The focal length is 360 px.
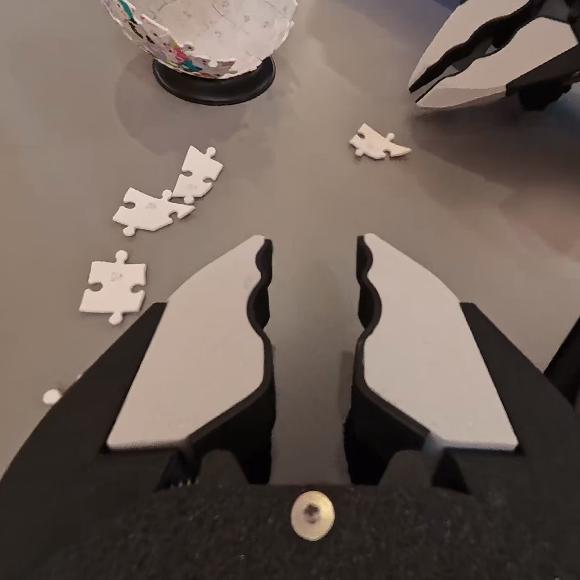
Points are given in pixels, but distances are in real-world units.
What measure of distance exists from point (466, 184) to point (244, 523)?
0.817 ft

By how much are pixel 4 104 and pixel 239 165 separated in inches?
6.21

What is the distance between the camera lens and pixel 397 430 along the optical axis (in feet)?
0.220

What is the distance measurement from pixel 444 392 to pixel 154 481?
0.053m

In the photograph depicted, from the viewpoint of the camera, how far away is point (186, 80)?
0.251 m

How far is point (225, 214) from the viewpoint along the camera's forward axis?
21.4cm

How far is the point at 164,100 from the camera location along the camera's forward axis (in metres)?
0.253

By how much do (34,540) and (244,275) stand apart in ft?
0.218

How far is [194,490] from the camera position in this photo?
0.055 meters

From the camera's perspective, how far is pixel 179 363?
80 mm

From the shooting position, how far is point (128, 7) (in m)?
0.188

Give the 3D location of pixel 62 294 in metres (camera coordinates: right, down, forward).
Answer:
(-0.112, 0.002, 0.188)

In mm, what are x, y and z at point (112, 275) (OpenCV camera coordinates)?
(-89, -8, 191)

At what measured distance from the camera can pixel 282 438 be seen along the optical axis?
0.165 meters

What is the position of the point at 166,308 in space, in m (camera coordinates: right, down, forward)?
(-0.031, 0.004, 0.094)

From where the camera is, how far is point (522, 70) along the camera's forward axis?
0.197 m
